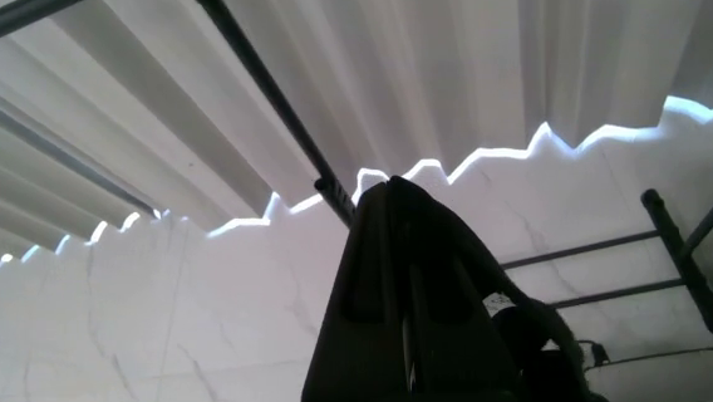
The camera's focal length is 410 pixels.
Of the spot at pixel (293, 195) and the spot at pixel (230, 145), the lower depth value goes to the spot at pixel (230, 145).
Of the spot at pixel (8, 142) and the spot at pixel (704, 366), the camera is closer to the spot at pixel (704, 366).
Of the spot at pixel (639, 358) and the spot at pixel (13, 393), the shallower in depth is the spot at pixel (639, 358).
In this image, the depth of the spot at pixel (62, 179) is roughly 1.4 m.
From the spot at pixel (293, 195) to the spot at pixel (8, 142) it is 0.9 m.
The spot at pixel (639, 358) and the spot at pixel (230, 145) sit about 1.3 m from each other.
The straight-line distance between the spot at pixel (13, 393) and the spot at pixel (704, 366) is 2.3 m.
